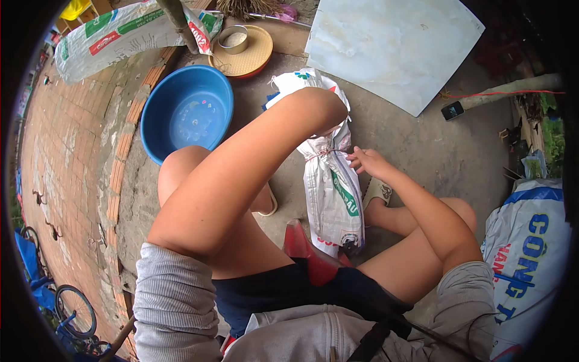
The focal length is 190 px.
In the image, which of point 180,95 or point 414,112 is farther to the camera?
point 414,112

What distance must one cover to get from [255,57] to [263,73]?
4.03 inches

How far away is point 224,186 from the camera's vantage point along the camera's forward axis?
0.17 meters

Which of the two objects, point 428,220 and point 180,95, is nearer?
point 428,220

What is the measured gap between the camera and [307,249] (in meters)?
0.46

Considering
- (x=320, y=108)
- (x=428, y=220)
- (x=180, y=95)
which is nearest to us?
(x=320, y=108)

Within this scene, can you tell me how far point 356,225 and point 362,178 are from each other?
0.34m

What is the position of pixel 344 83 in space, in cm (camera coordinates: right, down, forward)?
(22.5, -42.6, 72.2)

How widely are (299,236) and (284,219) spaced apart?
18.7cm

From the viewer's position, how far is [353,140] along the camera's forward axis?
2.432ft

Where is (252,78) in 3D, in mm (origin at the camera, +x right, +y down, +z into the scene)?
(-178, -441, 710)

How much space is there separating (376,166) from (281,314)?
1.145 feet

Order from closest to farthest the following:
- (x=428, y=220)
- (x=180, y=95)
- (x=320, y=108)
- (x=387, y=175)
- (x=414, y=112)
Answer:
(x=320, y=108), (x=428, y=220), (x=387, y=175), (x=180, y=95), (x=414, y=112)

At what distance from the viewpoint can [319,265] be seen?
0.43 meters

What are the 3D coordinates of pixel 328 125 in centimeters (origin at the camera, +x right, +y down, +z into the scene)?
(4.0, -6.3, 20.6)

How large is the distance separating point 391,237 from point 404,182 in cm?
53.5

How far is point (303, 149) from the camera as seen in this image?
54.8cm

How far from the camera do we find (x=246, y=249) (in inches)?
10.76

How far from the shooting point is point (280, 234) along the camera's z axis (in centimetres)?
73.8

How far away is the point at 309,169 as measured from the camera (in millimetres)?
549

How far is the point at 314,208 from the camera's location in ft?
1.89

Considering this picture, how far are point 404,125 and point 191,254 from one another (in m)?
0.93
